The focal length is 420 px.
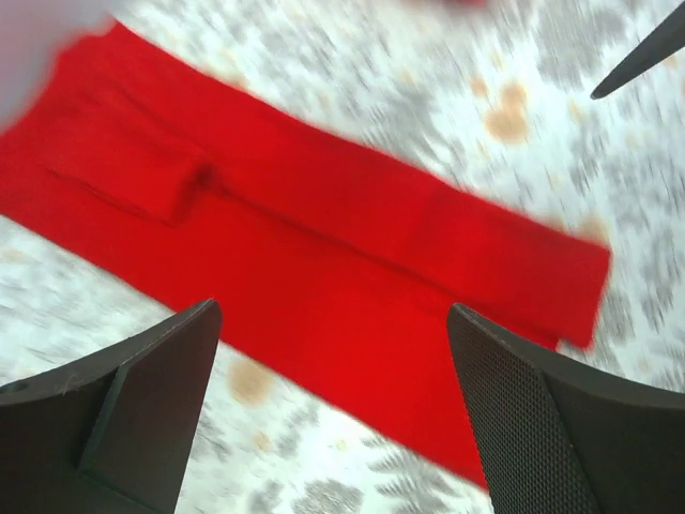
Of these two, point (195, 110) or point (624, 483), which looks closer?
point (624, 483)

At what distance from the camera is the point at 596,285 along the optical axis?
0.39m

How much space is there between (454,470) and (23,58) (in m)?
0.60

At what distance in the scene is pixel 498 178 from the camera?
0.43m

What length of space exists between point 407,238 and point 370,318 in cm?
8.5

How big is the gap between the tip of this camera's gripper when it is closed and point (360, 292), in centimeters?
23.9

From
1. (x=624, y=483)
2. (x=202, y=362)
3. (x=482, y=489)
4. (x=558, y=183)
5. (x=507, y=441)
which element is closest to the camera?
(x=624, y=483)

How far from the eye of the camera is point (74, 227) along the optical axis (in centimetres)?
41.5

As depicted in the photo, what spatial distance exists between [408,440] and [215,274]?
226mm

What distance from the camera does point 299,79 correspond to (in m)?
0.47

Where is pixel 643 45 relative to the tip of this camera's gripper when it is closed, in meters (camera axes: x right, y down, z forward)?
(0.138, -0.113, 0.034)

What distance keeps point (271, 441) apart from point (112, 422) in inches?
11.74

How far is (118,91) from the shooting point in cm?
46.1

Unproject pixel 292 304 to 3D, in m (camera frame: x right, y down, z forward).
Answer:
(-0.038, 0.040, 0.385)

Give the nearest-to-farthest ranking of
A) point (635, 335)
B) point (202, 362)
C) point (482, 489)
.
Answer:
point (202, 362) < point (482, 489) < point (635, 335)

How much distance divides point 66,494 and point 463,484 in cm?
34.0

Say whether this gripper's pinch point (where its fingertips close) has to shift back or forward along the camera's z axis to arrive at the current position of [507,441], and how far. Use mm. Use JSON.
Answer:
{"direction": "back", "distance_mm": 53}

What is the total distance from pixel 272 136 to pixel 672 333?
1.394 ft

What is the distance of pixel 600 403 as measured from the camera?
0.209ft

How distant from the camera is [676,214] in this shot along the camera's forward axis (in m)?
0.41

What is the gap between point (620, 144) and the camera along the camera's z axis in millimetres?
437

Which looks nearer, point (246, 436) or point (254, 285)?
point (246, 436)

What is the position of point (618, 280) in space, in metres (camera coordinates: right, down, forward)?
(0.267, 0.018, 0.390)

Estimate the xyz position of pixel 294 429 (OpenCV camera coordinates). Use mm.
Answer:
(-33, 143, 355)

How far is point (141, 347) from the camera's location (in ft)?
0.33

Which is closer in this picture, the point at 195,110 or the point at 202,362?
the point at 202,362

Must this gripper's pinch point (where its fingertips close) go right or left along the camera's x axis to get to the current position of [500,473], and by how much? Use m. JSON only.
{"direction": "right", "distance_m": 0.042}
